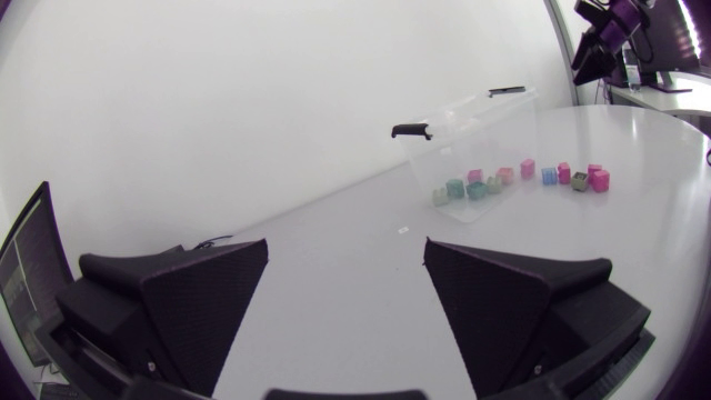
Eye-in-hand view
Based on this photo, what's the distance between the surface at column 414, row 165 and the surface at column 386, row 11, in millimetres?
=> 587 millimetres
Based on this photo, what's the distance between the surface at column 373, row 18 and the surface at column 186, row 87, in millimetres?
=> 654 millimetres
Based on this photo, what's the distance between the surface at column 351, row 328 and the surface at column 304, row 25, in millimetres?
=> 797 millimetres
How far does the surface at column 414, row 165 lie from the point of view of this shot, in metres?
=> 0.466 metres
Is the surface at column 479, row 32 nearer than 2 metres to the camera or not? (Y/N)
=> Y
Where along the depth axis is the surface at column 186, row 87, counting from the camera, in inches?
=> 25.9 inches
